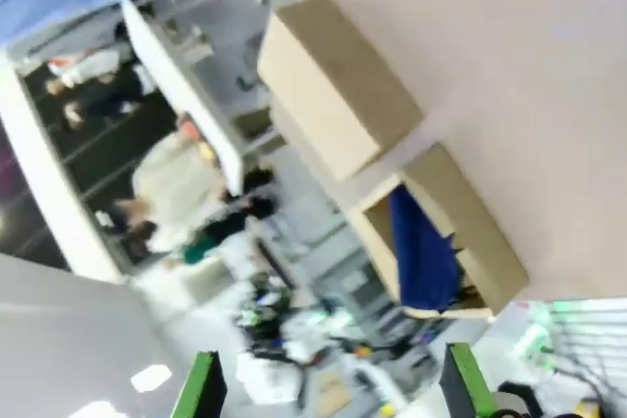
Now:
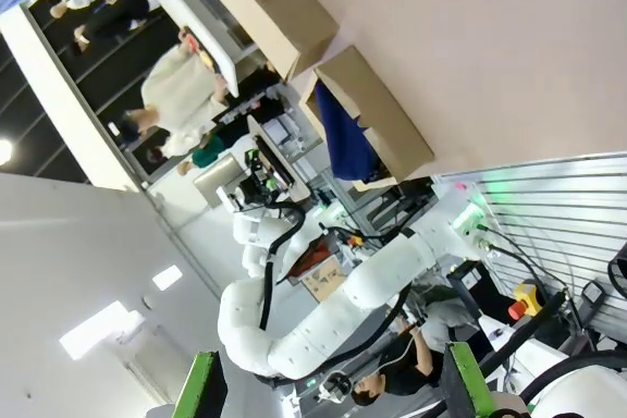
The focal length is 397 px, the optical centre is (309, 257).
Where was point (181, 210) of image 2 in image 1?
[166, 306]
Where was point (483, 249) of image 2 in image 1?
[546, 373]
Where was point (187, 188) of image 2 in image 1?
[173, 285]
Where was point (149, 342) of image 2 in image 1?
out of view
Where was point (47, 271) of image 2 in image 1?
[22, 364]
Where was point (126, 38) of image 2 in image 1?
[117, 122]
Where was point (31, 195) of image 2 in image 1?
[9, 278]
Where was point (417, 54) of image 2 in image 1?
[548, 160]
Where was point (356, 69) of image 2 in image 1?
[446, 172]
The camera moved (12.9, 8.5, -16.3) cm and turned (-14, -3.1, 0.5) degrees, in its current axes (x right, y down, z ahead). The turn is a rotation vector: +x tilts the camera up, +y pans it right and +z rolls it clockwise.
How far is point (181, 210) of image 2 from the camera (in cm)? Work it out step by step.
In image 1: (166, 306)
Lens distortion: too large to triangulate
Estimated depth ≈ 547.1 cm
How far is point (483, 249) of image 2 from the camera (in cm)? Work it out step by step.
In image 1: (546, 373)
Lens distortion: too large to triangulate
Estimated depth ≈ 93.1 cm
